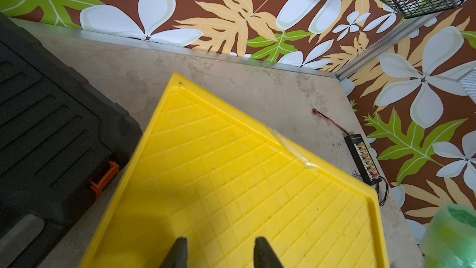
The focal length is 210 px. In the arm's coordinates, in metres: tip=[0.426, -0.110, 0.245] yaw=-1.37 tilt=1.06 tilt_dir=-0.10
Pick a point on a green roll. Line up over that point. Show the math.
Green roll: pixel (461, 240)
Spot straight below the gripper: (213, 250)
Gap right in the image: about 0.224 m
Gap up in the image: about 0.009 m
Image right, in the arm's axes = (cos(yaw), sin(yaw)) = (cos(-1.37), sin(-1.37)) = (0.199, -0.980)
Image up, in the arm's axes = (-sin(yaw), cos(yaw)) = (0.980, 0.199)
Move = gap right * image right + gap up * image up = 0.224 * (0.199, -0.980) + 0.009 * (0.980, 0.199) = (0.053, -0.218) m
Target = tip + move = (0.426, -0.110) + (0.053, -0.218) = (0.479, -0.328) m
Length of the move = sqrt(0.053^2 + (-0.218)^2) = 0.224 m
Already lined up (within 0.02 m)? 0.224 >= 0.02, so no
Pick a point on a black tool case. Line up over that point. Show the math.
Black tool case: pixel (24, 134)
Spot straight below the gripper: (213, 250)
Gap right in the image: about -0.135 m
Gap up in the image: about 0.094 m
Image right, in the arm's axes = (cos(yaw), sin(yaw)) = (cos(-1.37), sin(-1.37)) = (0.199, -0.980)
Image up, in the arm's axes = (-sin(yaw), cos(yaw)) = (0.980, 0.199)
Move = gap right * image right + gap up * image up = -0.135 * (0.199, -0.980) + 0.094 * (0.980, 0.199) = (0.065, 0.151) m
Target = tip + move = (0.426, -0.110) + (0.065, 0.151) = (0.491, 0.041) m
Length of the move = sqrt(0.065^2 + 0.151^2) = 0.164 m
Already lined up (within 0.02 m)? 0.164 >= 0.02, so no
